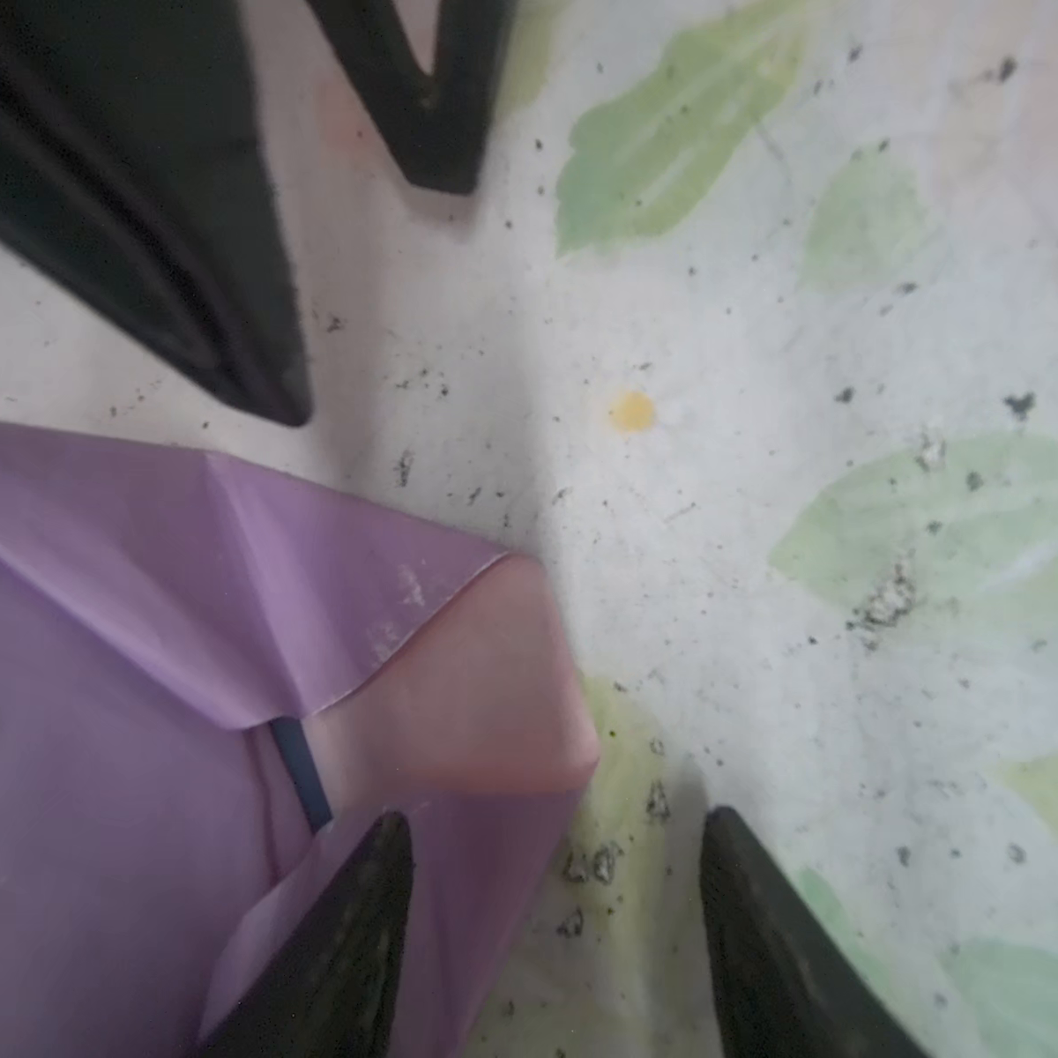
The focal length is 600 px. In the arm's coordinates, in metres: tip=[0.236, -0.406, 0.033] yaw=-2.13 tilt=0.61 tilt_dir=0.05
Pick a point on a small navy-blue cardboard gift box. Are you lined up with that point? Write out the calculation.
Small navy-blue cardboard gift box: at (301, 770)
Where the gripper would land if lowered straight down: (591, 802)
Error right in the image ≈ -0.060 m
Error up in the image ≈ 0.001 m
Image right, in the arm's axes = (cos(yaw), sin(yaw)) = (cos(-2.13), sin(-2.13)) = (-0.531, -0.848)
Image up, in the arm's axes = (-sin(yaw), cos(yaw)) = (0.848, -0.531)
Move = error right × image right + error up × image up = -0.060 × (-0.531, -0.848) + 0.001 × (0.848, -0.531) = (0.033, 0.050) m
Target = tip + move = (0.236, -0.406) + (0.033, 0.050) = (0.269, -0.356) m
Length of the move = √(0.033² + 0.050²) = 0.060 m
Lined up (within 0.02 m)? 0.060 ≥ 0.02, so no
